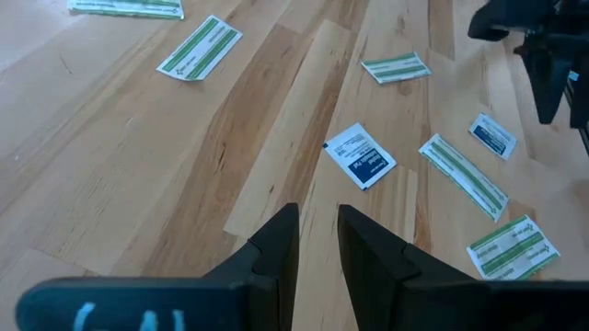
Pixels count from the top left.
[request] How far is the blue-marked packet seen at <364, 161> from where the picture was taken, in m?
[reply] 0.250
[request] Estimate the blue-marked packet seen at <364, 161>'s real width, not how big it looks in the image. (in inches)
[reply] 2.0
